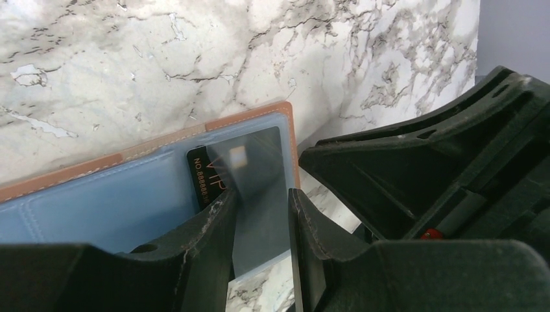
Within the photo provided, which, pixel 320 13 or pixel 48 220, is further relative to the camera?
pixel 320 13

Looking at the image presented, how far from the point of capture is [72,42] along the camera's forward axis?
102mm

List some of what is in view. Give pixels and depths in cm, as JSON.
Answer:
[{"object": "dark card", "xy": [250, 171], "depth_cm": 16.7}]

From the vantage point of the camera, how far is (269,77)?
0.168 meters

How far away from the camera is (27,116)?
3.86 inches

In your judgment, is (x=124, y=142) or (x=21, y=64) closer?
(x=21, y=64)

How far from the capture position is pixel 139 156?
0.126m

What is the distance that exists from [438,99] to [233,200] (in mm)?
344

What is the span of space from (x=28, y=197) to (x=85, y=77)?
0.049m

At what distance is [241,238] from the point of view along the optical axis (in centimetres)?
17.4

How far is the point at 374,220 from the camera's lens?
0.537 feet

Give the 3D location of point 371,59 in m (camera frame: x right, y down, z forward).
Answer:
(0.081, -0.086, 0.240)

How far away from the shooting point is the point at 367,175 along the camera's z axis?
0.520 feet

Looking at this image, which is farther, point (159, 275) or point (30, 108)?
point (30, 108)

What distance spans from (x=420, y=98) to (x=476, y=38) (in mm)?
206

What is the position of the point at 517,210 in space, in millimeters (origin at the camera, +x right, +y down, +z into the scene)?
(102, 22, 118)

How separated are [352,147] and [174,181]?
96mm

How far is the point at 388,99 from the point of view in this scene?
27.3cm
